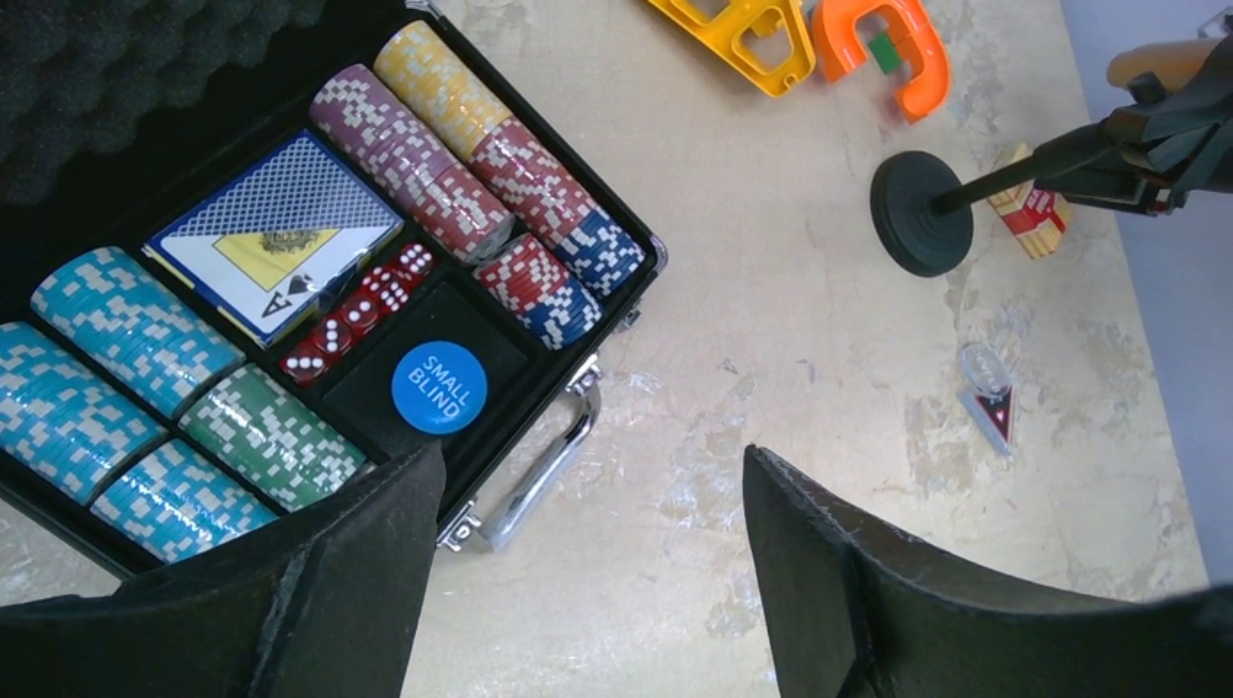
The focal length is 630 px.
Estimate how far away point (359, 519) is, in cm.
9.8
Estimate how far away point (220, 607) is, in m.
0.06
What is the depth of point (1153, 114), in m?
0.34
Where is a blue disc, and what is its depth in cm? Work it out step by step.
Position in the image: (438, 386)
Edge pixels: (406, 420), (472, 355)
Span in the image = sqrt((472 - 406)**2 + (420 - 355)**2) = 93 px
Physical span ~ 4.9 cm
Depth = focal length * physical span / span in the image = 630 * 4.9 / 93 = 33.2 cm
